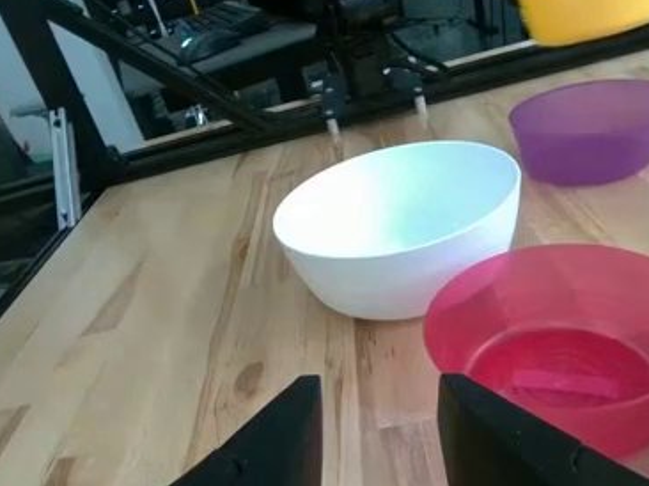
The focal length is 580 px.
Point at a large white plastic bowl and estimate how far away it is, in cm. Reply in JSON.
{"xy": [403, 215], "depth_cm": 43.0}
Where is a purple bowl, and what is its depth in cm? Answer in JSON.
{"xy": [589, 153], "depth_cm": 41.2}
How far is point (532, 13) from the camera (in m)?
0.431
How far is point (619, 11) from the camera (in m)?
0.401
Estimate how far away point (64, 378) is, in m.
0.391
